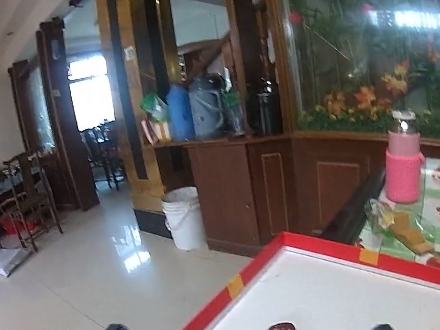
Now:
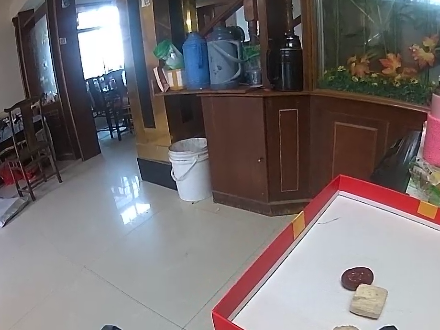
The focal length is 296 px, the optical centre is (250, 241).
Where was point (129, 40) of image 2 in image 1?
[118, 93]
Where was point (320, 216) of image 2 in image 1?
[263, 273]
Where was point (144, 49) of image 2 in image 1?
[131, 102]
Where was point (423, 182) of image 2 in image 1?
[376, 225]
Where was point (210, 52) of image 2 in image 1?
[192, 104]
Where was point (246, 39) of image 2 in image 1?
[227, 86]
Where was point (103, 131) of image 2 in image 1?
[101, 181]
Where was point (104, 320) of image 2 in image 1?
out of view
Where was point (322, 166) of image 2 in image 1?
[309, 206]
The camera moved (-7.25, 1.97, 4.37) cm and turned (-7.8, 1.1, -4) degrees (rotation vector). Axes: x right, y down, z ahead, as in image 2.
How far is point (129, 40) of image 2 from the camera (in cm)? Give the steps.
In image 1: (118, 93)
Lens distortion: too large to triangulate
Depth by eye ~ 159.5 cm
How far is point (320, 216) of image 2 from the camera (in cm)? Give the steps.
In image 1: (263, 273)
Lens distortion: small
Without the rotation = (263, 273) rotated by (7.8, -1.1, 4) degrees = (256, 233)
Disparity in x = 256 - 320 = -64 px
Pixels from centre = 256 - 250 = 6 px
Depth = (focal length * move right - pixels from centre * move ahead) / disparity = (296 * (-7.25) - 6 * 4.37) / (-64) = (-2146 - 26.22) / (-64) = -2172.22 / (-64) = 33.9 cm
